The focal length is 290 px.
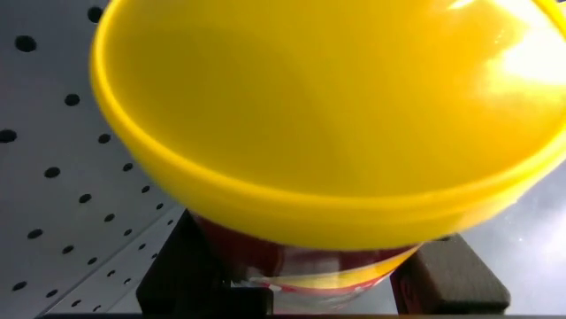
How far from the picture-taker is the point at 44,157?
5.84 inches

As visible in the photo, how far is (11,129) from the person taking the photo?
0.13 meters

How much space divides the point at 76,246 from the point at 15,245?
33 mm

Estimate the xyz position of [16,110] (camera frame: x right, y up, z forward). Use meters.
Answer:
(-0.122, 0.026, 0.130)

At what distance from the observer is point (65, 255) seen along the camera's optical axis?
185mm

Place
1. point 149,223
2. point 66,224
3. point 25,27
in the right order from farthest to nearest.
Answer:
point 149,223 → point 66,224 → point 25,27

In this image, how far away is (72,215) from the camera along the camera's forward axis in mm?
176

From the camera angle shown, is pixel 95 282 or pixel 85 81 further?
pixel 95 282

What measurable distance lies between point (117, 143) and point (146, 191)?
1.86 inches

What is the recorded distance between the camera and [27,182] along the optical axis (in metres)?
0.15

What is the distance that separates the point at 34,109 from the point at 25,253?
0.09 metres

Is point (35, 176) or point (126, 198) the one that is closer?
point (35, 176)

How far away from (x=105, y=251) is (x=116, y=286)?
0.04m

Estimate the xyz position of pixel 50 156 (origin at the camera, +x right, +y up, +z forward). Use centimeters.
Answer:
(-12.3, 0.6, 15.0)

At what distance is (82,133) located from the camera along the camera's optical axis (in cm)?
15.6

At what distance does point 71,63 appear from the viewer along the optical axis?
13.6 centimetres

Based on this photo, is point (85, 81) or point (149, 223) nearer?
point (85, 81)

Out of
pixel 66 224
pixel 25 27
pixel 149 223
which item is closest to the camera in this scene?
pixel 25 27

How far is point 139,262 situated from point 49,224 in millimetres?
87

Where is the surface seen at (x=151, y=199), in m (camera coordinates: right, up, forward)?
(-0.100, -0.025, 0.216)

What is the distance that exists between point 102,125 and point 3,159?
0.04 m

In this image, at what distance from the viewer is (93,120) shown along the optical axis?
158 mm

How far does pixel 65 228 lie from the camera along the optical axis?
176mm
